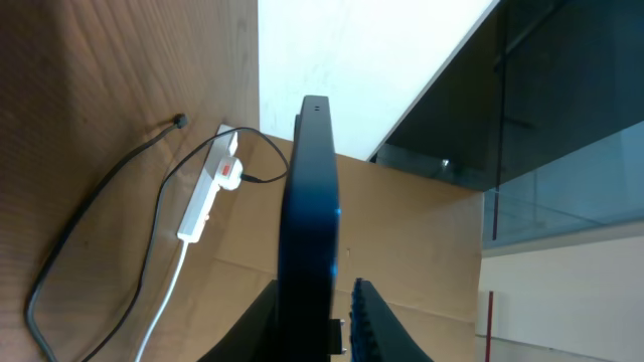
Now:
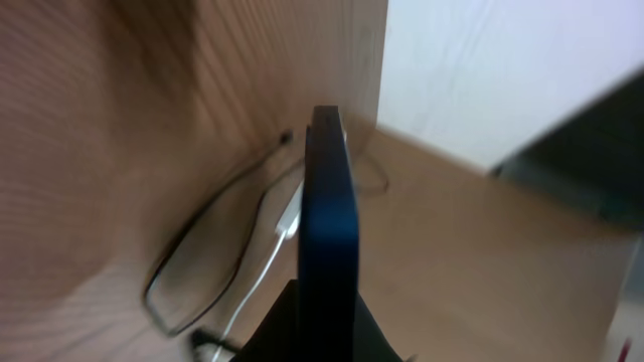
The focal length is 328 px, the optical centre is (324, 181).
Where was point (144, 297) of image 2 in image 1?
[24, 311]
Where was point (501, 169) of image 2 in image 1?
[376, 157]
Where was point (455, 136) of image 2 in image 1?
[334, 132]
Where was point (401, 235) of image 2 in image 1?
hidden
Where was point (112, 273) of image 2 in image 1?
out of view
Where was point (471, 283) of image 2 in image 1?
[373, 262]
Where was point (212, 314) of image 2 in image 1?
[113, 346]
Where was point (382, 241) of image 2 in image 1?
hidden
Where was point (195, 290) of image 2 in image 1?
[91, 309]
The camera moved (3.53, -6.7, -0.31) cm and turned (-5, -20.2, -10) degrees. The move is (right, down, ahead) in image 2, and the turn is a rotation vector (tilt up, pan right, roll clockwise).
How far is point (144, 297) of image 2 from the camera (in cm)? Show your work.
Match in image 1: (24, 311)
Lens distortion: small
Corrected for the turn = (24, 311) rotated by (5, 20.2, 10) degrees = (182, 223)
Parallax in y = 223 - 297 = -74 px
Pixels from centre = 223 - 181 = 42 px
Depth = (focal length * move down - pixels from centre * move ahead) / parallax = (328 * (-6.7) - 42 * (-0.31)) / (-74) = (-2197.6 - (-13.02)) / (-74) = -2184.58 / (-74) = 29.5 cm
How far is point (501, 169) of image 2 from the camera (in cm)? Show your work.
Match in image 1: (376, 157)
Lens distortion: small
Corrected for the turn = (376, 157) rotated by (5, 20.2, 10) degrees = (515, 145)
Parallax in y = 145 - 169 = -24 px
Pixels from centre = 145 - 181 = -36 px
Depth = (focal length * move down - pixels from centre * move ahead) / parallax = (328 * (-6.7) - (-36) * (-0.31)) / (-24) = (-2197.6 - 11.16) / (-24) = -2208.76 / (-24) = 92.0 cm
